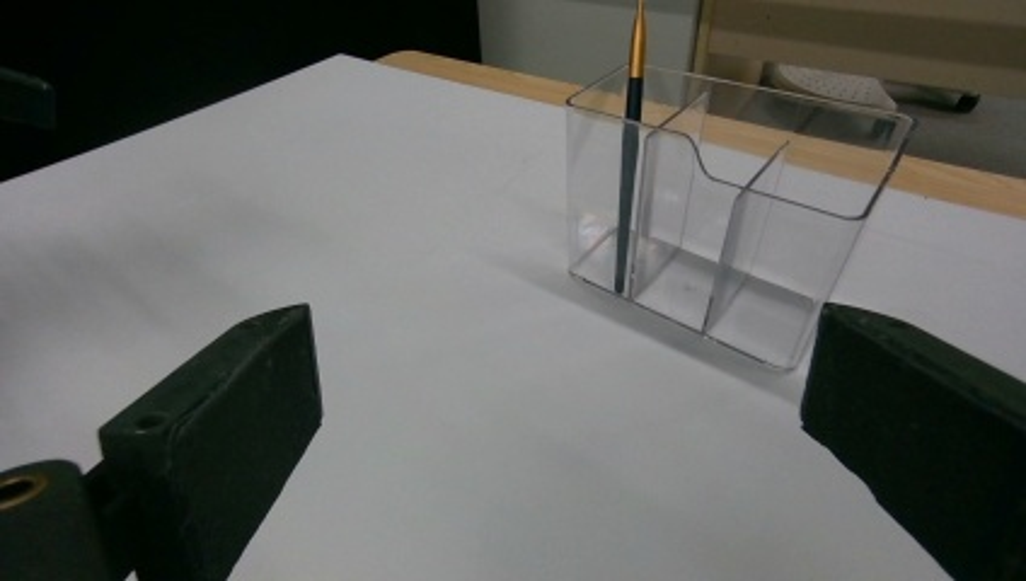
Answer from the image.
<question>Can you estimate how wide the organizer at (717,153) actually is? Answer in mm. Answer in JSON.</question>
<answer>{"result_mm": 125}</answer>
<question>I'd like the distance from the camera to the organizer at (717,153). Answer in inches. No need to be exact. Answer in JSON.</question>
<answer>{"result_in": 10}</answer>
